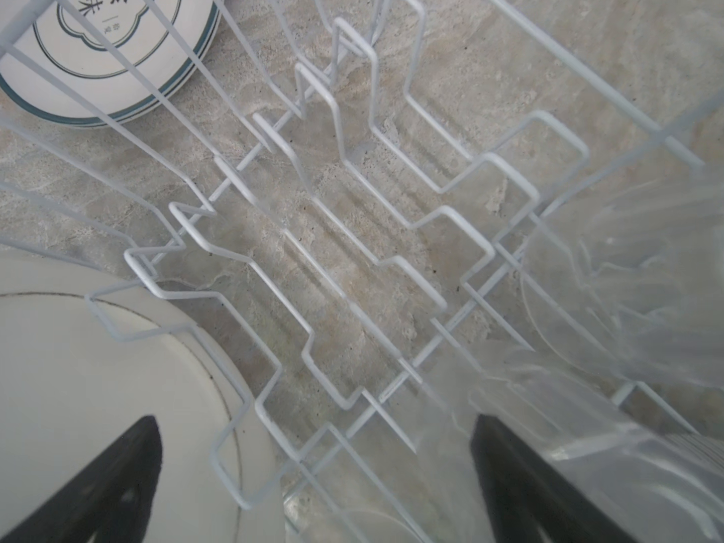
Query: How far does the camera sit from the dish rack near 334,446?
Result: 20 cm
Query: Do we move right or left to line up with the dish rack near 334,446?
Result: right
Query: the move, not forward, that aims the claw at the white dish near 60,44?
Result: left by 18 cm, up by 10 cm
Query: Compute the distance along the gripper's forward axis from the finger tips to the white dish near 60,44.
Result: 22 cm
